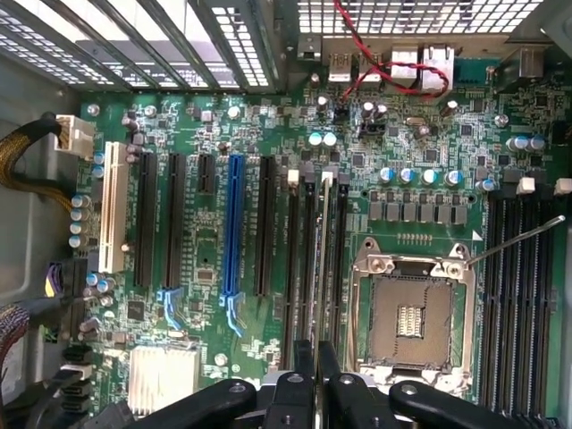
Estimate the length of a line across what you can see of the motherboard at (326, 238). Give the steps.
Physical span ≈ 31.8 cm
Endpoints: (71, 238), (564, 238)
Span in pixels = 564 - 71 = 493 px
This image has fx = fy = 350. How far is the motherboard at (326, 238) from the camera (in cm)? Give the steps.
Distance = focal length · physical span / span in pixels = 350 · 31.8 / 493 = 22.6 cm
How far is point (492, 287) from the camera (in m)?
0.215
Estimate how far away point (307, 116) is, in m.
0.232
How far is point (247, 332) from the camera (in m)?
0.234
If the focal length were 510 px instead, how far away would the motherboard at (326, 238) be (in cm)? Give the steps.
Distance = focal length · physical span / span in pixels = 510 · 31.8 / 493 = 32.9 cm
